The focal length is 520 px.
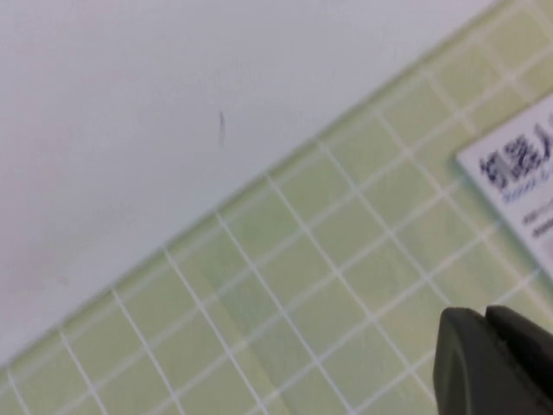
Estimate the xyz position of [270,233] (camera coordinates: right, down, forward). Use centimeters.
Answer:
(-0.2, 1.6, 43.3)

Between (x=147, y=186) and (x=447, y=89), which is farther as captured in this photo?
(x=447, y=89)

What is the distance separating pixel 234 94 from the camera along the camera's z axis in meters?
0.329

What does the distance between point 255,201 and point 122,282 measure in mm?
130

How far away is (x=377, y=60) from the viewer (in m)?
0.402

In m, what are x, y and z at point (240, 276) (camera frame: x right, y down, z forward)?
(-0.027, 0.050, 0.424)

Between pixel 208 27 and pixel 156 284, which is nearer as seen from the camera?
pixel 208 27

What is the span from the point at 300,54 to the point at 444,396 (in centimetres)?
27.1

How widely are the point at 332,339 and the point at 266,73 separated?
0.657ft

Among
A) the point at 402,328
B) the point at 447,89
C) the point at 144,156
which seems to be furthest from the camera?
the point at 447,89

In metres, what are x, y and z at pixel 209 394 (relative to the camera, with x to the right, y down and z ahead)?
(-0.048, 0.136, 0.395)

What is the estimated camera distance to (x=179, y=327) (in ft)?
1.371

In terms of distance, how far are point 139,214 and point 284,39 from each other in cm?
15.9

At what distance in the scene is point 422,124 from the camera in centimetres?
44.5

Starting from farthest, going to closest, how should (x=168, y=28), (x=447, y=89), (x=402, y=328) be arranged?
(x=447, y=89), (x=402, y=328), (x=168, y=28)

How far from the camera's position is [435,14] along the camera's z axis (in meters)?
0.396

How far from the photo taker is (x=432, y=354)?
38.0 cm

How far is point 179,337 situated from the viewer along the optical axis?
0.415 m

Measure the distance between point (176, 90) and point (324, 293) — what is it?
19.9 centimetres

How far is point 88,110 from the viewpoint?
26.5 cm

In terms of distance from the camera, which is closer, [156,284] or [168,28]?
[168,28]

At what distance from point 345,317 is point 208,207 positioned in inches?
5.55

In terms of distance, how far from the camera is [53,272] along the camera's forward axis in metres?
0.366
